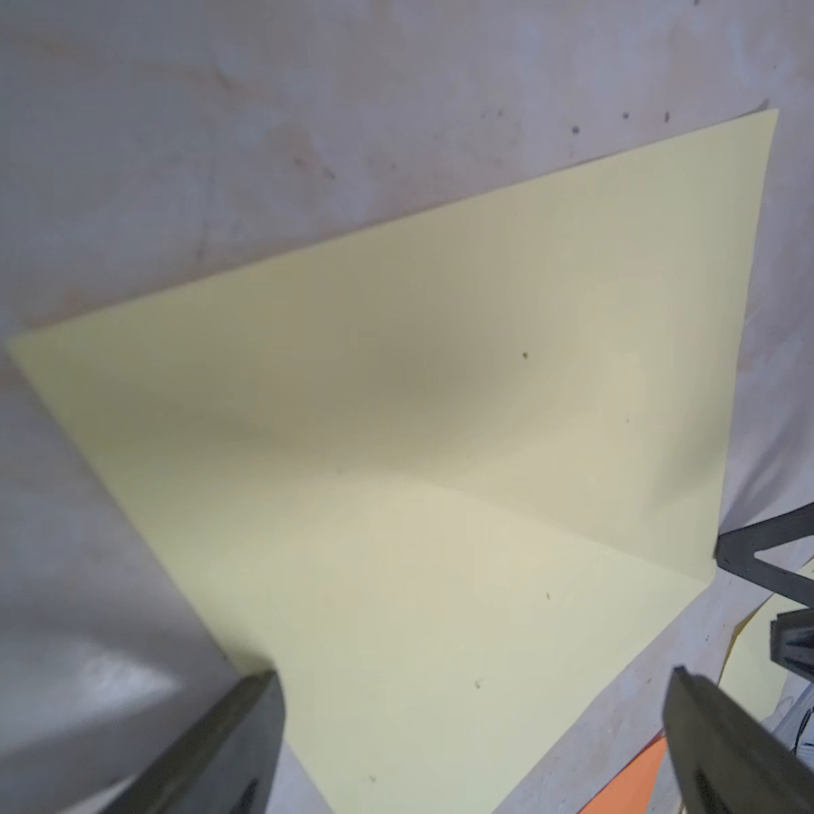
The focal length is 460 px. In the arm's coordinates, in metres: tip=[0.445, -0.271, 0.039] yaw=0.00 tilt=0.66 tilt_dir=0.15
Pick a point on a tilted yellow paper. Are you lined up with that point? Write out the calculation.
Tilted yellow paper: pixel (429, 458)
Where the gripper would land if lowered straight down: (403, 619)
Error right in the picture ≈ 0.008 m
Error up in the picture ≈ 0.038 m
Picture right, in the arm's axes = (cos(yaw), sin(yaw)) = (cos(0.00), sin(0.00)) = (1.000, 0.000)
Picture up, in the arm's axes = (-sin(yaw), cos(yaw)) = (0.000, 1.000)
Move = error right * picture right + error up * picture up = 0.008 * (1.000, 0.000) + 0.038 * (0.000, 1.000) = (0.008, 0.038) m
Goal = tip + move = (0.445, -0.271) + (0.008, 0.038) = (0.453, -0.233) m
Length of the move = sqrt(0.008^2 + 0.038^2) = 0.039 m
Lined up (within 0.02 m)? 0.039 >= 0.02, so no
